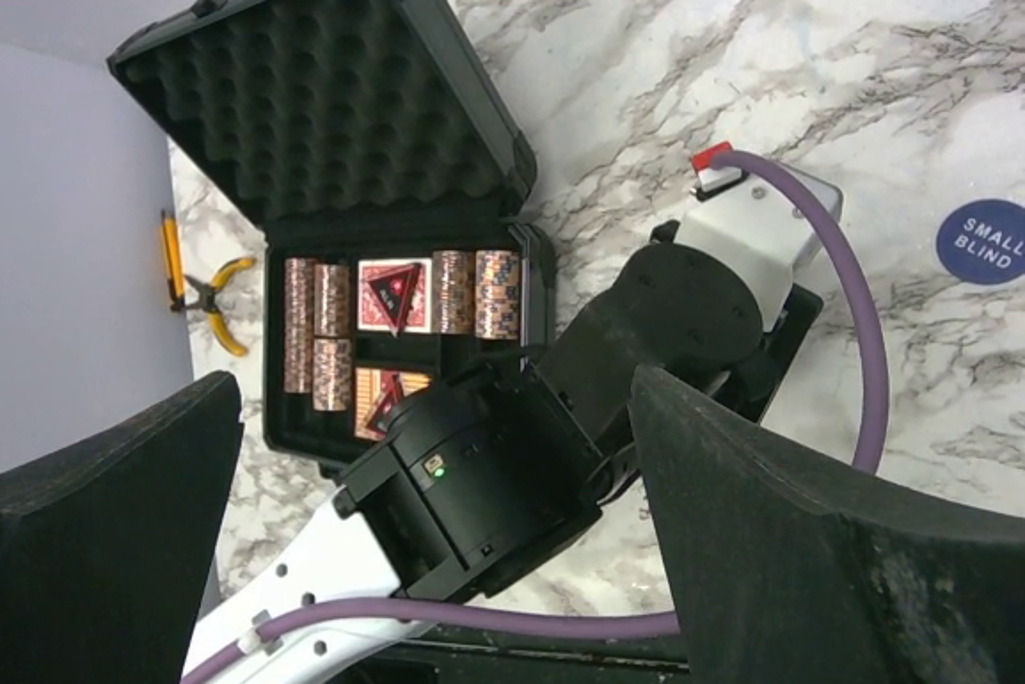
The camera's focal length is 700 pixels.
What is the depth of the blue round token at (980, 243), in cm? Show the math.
Physical size: about 4.6 cm
Edge pixels: (980, 201), (980, 283)
Size in pixels = 283 - 201 = 82 px
Depth = focal length * physical size / size in pixels = 700 * 4.6 / 82 = 39.3 cm
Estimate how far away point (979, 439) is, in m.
0.39
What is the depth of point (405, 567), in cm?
27.1
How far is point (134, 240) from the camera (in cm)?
92.4
